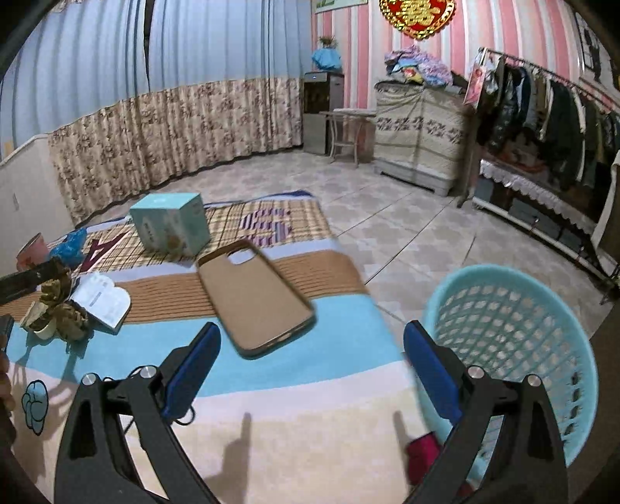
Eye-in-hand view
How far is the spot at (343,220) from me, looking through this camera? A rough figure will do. 53 inches
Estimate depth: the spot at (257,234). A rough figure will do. 13 inches
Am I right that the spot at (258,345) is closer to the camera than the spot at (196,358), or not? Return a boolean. false
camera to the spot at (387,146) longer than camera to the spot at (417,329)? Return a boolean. true
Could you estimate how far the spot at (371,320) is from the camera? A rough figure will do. 8 inches
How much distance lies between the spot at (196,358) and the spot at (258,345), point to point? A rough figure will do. 4 inches
